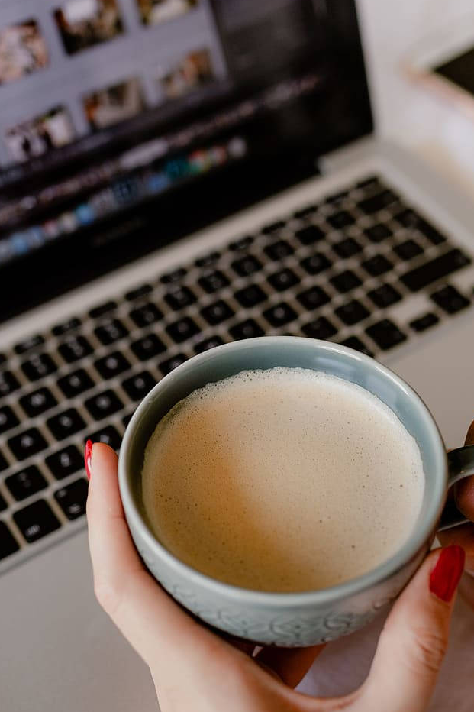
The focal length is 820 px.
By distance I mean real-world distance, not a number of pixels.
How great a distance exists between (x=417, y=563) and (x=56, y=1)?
0.48m

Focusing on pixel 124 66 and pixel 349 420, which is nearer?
pixel 349 420

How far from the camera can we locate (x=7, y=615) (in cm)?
50

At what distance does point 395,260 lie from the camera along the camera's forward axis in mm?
660

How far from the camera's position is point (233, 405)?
400 mm

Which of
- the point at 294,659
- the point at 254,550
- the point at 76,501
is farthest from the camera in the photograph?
the point at 76,501

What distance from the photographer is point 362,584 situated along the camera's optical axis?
30cm

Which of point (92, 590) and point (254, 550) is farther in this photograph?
point (92, 590)

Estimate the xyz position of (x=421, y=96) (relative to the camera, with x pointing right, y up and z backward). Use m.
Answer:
(0.19, 0.27, -0.86)

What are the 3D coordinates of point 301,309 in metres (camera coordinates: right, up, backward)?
(0.05, 0.04, -0.64)

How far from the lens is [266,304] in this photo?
645 mm

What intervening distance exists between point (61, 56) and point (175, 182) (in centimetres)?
13

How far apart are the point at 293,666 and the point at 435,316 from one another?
0.30m

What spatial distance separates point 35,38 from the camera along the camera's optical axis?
2.00ft

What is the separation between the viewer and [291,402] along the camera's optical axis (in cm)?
40

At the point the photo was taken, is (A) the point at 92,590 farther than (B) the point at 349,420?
Yes

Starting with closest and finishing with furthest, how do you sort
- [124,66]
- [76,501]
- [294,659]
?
[294,659] → [76,501] → [124,66]

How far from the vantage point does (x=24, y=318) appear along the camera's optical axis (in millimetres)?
665

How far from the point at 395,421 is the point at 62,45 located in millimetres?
405

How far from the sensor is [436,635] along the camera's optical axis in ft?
1.14

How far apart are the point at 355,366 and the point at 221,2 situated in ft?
1.30

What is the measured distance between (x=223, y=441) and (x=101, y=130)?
1.16 ft

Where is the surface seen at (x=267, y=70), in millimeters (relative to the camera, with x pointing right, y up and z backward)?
(25, 233, -686)
